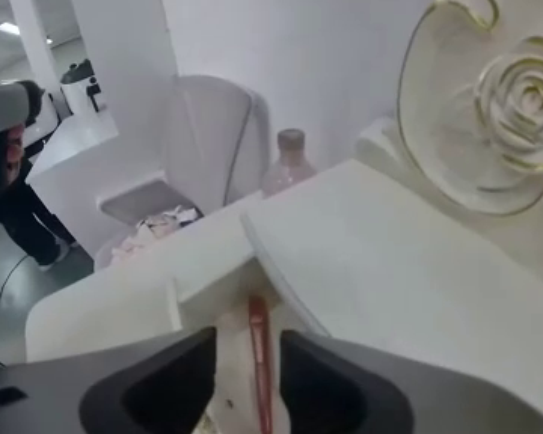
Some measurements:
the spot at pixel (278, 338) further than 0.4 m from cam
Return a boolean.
False

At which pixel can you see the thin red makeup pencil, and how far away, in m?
(258, 362), 0.148 m

